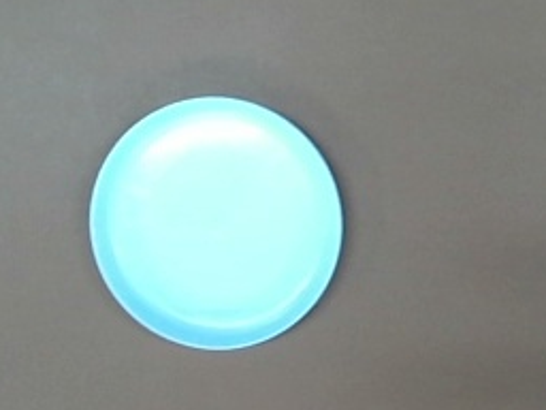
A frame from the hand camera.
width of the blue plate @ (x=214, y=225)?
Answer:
About 0.188 meters
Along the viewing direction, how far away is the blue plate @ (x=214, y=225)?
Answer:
About 0.619 meters
